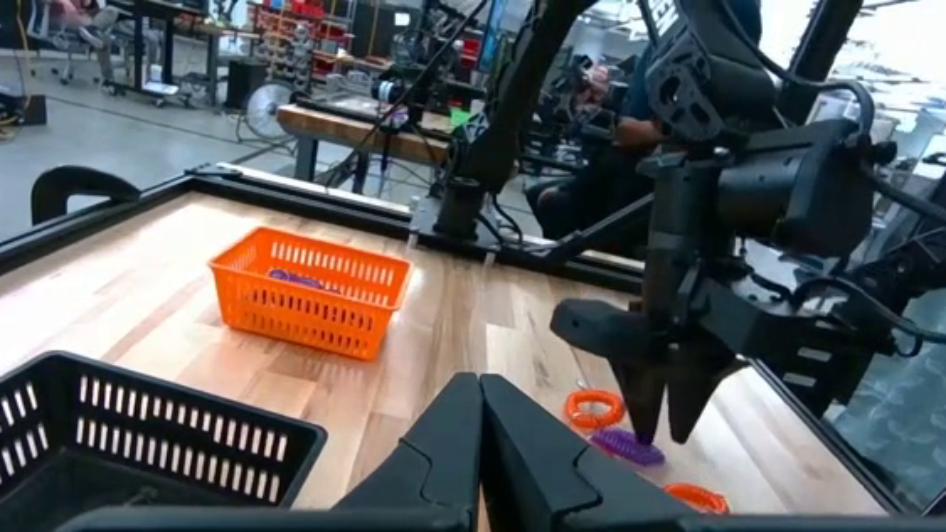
<question>Ignore everything else; how wide is the orange basket at x=334, y=319? Give it in centimeters.</question>
<answer>around 14 cm</answer>
<question>Give me the depth of the orange basket at x=334, y=319. Give it in centimeters.</question>
<answer>around 43 cm</answer>
<question>Camera-wise, the black basket at x=79, y=436 or the purple spring keychain at x=613, y=438, which is closer?</question>
<answer>the black basket</answer>
<question>Could you tell me how far apart the orange basket at x=334, y=319 and the purple spring keychain at x=613, y=438 really are? Give it in centimeters.</question>
<answer>around 23 cm</answer>
